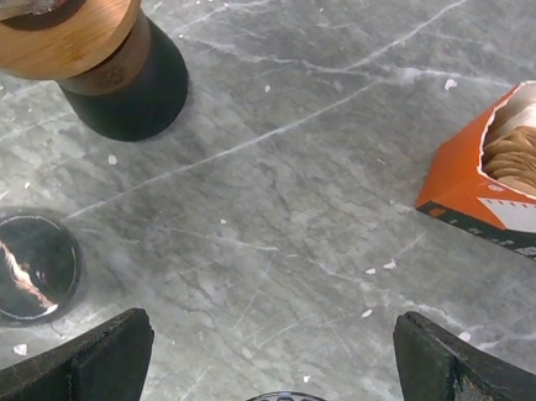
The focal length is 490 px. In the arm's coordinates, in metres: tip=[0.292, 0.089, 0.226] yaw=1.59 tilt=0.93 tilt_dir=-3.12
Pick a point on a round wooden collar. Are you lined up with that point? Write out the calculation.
Round wooden collar: at (63, 51)
Where the gripper would land if lowered vertically: (289, 296)
Gap right in the image ≈ -0.107 m
Gap up in the image ≈ 0.120 m
Image right, in the arm's axes = (cos(yaw), sin(yaw)) = (cos(1.59), sin(1.59)) = (-0.019, 1.000)
Image up, in the arm's axes = (-sin(yaw), cos(yaw)) = (-1.000, -0.019)
Move = gap right · image right + gap up · image up = -0.107 · (-0.019, 1.000) + 0.120 · (-1.000, -0.019) = (-0.118, -0.109) m
New position = tip + move = (0.292, 0.089) + (-0.118, -0.109) = (0.174, -0.020) m
Length of the move = √((-0.118)² + (-0.109)²) = 0.161 m
Lined up (within 0.02 m)? 0.161 ≥ 0.02, so no
